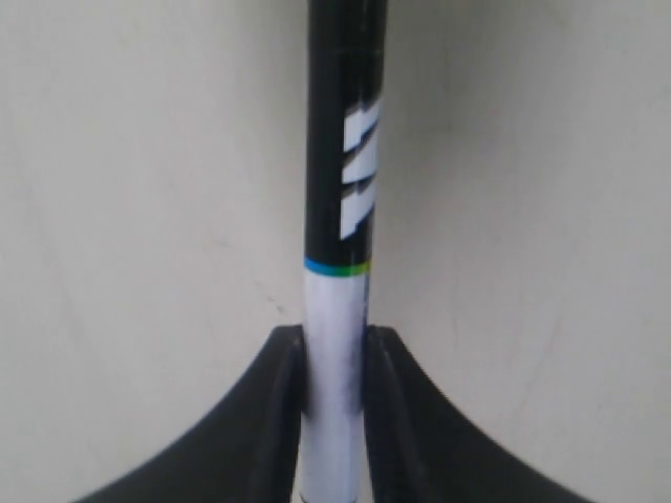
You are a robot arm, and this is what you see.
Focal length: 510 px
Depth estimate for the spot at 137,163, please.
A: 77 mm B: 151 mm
B
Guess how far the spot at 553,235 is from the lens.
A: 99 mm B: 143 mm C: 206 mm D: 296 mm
B
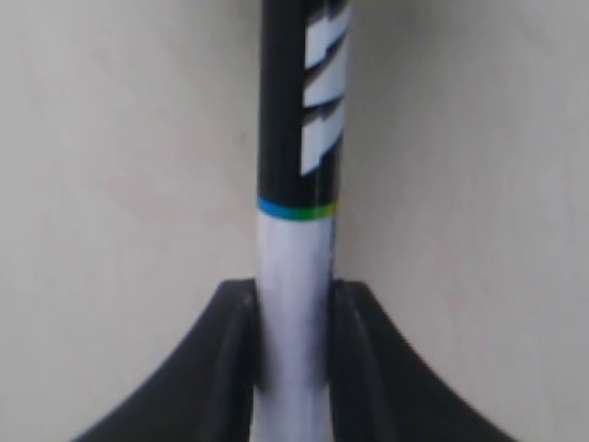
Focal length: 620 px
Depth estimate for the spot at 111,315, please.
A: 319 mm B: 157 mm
B
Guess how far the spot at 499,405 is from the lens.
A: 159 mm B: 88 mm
A
